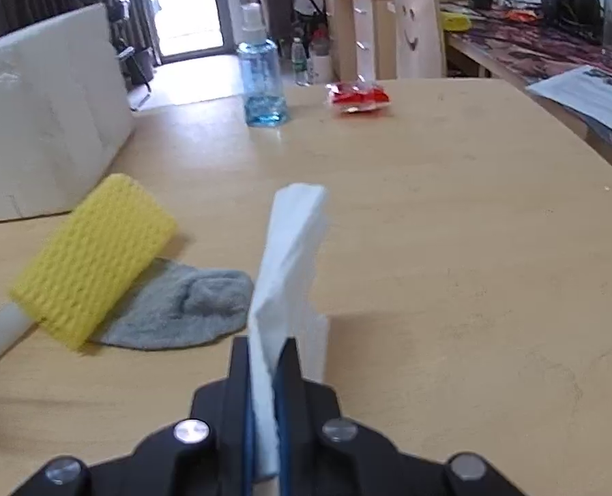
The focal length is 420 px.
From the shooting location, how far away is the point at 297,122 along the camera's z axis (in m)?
0.427

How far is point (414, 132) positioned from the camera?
0.395 meters

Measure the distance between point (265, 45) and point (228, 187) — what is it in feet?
0.525

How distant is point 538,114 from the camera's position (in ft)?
1.406

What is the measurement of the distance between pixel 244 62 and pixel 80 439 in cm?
36.0

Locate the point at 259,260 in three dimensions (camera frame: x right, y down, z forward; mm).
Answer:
(-30, 8, 269)

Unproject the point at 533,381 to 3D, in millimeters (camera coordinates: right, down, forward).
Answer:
(119, 69, 187)

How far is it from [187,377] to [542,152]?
0.373 meters

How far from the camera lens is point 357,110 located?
1.434 ft

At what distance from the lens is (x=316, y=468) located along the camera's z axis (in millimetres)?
74

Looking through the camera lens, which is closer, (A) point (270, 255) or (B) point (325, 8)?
(A) point (270, 255)

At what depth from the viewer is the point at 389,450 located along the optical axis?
73 millimetres

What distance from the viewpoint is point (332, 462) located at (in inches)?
2.95

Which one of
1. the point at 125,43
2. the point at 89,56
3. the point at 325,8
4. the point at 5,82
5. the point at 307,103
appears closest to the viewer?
the point at 5,82

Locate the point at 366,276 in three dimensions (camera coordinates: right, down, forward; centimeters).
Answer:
(3.7, 1.7, 25.4)

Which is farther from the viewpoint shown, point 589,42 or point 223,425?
point 589,42

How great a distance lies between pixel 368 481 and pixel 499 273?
0.214 m

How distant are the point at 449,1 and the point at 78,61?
1.096 meters

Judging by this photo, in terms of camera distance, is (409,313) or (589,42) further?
(589,42)

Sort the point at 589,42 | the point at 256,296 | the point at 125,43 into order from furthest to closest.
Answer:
the point at 125,43 → the point at 589,42 → the point at 256,296

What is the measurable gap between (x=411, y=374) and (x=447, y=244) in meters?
0.105

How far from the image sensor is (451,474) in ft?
0.217

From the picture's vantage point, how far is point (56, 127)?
285 mm
